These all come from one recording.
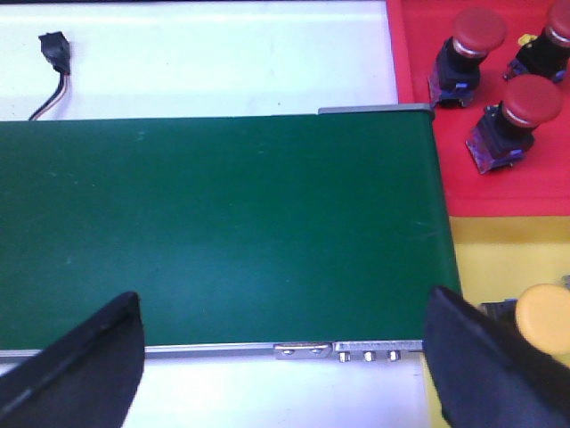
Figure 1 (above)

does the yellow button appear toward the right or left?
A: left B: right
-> B
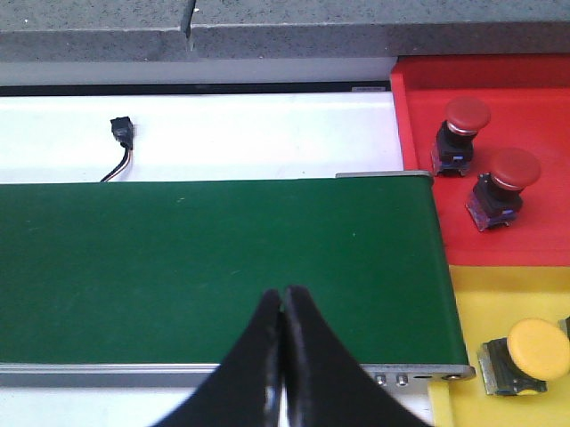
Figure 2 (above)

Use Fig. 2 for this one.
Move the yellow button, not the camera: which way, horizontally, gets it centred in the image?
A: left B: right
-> A
